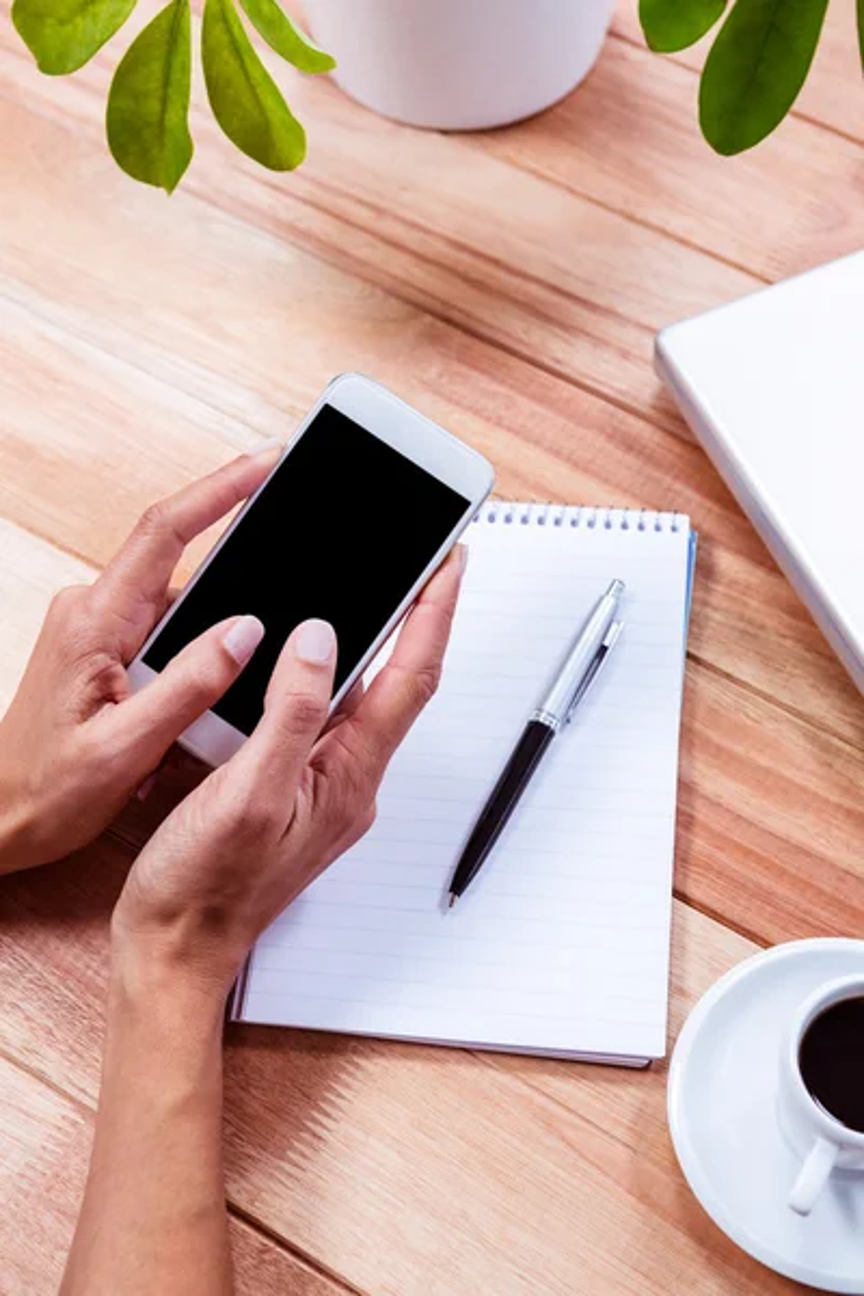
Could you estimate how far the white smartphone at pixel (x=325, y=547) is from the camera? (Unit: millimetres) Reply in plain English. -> The camera sees the white smartphone at pixel (x=325, y=547) at a depth of 699 mm.
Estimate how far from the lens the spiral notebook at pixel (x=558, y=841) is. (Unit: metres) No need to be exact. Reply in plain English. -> Along the camera's viewing axis, the spiral notebook at pixel (x=558, y=841) is 0.72 m out.
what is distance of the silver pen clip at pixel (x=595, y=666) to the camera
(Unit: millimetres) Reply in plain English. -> The silver pen clip at pixel (x=595, y=666) has a depth from the camera of 738 mm.
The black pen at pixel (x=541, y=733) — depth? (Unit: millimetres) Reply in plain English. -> From the lens, the black pen at pixel (x=541, y=733) is about 726 mm away.
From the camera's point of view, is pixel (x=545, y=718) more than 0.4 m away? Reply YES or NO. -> YES
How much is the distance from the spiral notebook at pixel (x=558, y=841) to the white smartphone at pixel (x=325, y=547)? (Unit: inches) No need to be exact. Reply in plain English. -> The straight-line distance between the spiral notebook at pixel (x=558, y=841) and the white smartphone at pixel (x=325, y=547) is 5 in.
